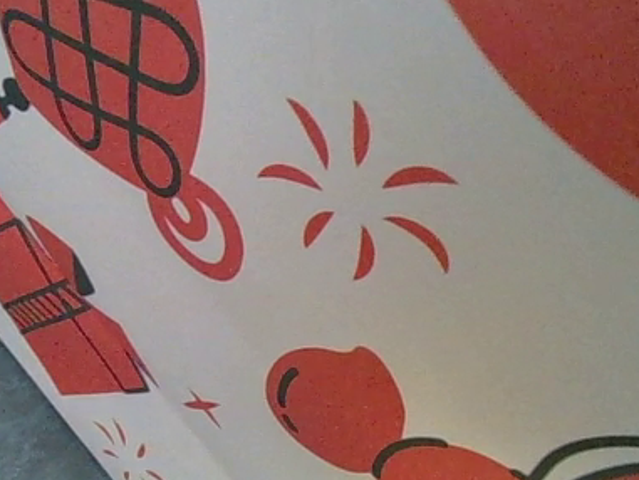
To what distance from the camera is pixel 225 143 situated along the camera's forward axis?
0.273 ft

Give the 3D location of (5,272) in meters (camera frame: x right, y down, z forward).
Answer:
(-0.071, 0.007, 0.143)

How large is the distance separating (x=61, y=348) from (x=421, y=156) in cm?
11.1

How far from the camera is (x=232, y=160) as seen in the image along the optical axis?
0.277 feet

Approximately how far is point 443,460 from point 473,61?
0.175ft

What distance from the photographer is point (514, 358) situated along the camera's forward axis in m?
0.075

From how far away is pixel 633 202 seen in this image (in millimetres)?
59

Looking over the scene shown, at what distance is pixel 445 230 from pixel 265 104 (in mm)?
25

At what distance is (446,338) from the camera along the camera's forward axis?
79 millimetres

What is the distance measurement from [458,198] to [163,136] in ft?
0.137

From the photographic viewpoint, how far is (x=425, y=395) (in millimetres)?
85

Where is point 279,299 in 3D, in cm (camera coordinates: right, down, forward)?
(-0.6, 0.8, 9.3)

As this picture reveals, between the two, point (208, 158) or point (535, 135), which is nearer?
point (535, 135)

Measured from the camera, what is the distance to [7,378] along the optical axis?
17.4cm

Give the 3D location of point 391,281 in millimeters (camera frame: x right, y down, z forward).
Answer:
(8, 5, 79)

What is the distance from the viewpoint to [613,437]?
72mm

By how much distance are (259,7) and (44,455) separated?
149 mm

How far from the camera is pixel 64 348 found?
0.146m

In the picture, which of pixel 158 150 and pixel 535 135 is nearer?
pixel 535 135
